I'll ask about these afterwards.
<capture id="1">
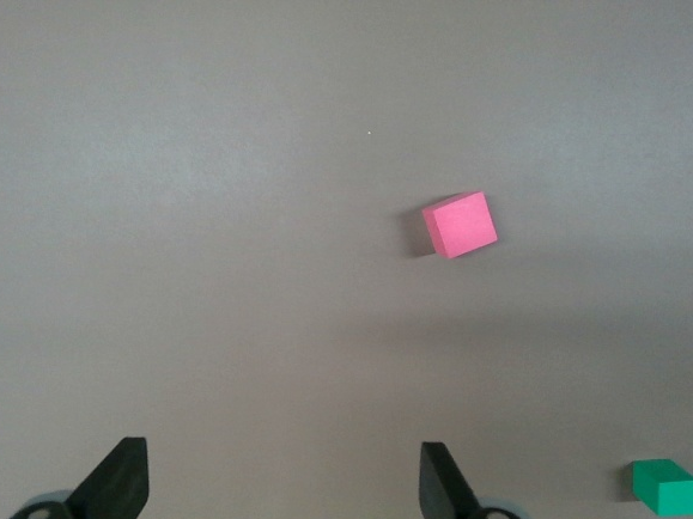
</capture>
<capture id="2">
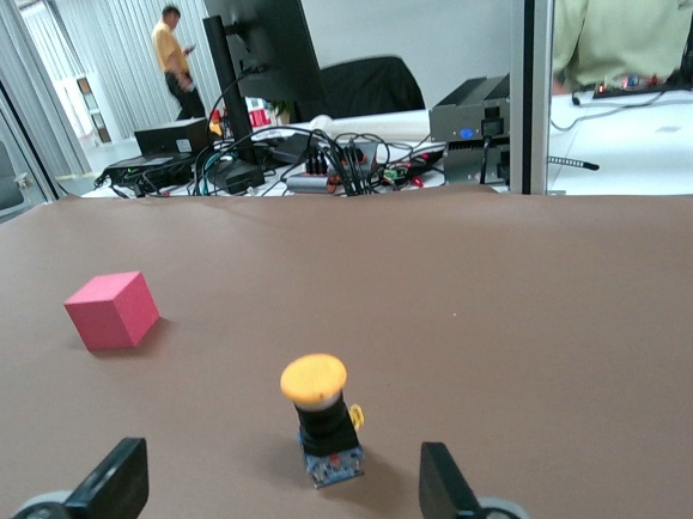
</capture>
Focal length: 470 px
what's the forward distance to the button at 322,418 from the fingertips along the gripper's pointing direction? approximately 98 millimeters
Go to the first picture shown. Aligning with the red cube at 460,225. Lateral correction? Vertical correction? right 174 millimeters and up 106 millimeters
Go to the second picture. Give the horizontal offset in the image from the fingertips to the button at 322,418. right 15 millimeters
